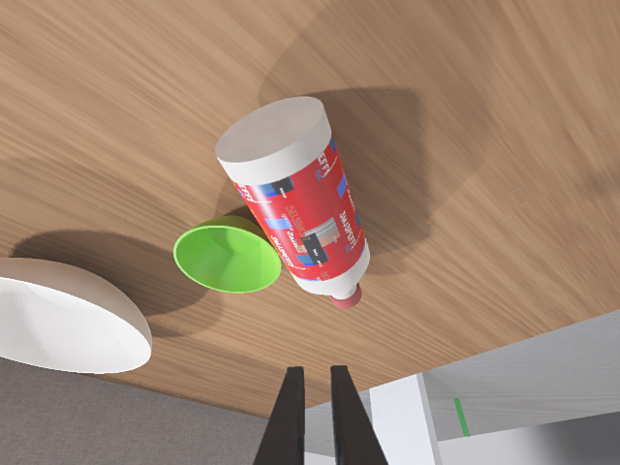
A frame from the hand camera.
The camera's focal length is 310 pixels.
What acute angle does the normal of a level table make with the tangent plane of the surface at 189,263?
26°
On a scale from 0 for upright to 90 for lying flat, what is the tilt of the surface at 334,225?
51°
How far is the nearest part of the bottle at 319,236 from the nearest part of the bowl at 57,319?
169 millimeters
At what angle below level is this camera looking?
44°
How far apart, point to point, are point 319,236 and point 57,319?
386 millimeters
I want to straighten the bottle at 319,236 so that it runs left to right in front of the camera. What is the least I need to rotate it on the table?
71°
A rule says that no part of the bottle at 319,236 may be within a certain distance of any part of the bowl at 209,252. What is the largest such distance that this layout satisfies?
4 millimeters
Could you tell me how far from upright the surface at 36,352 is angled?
26°
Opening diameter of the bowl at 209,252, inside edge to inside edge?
86 millimeters
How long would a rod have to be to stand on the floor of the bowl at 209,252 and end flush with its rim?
32 millimeters
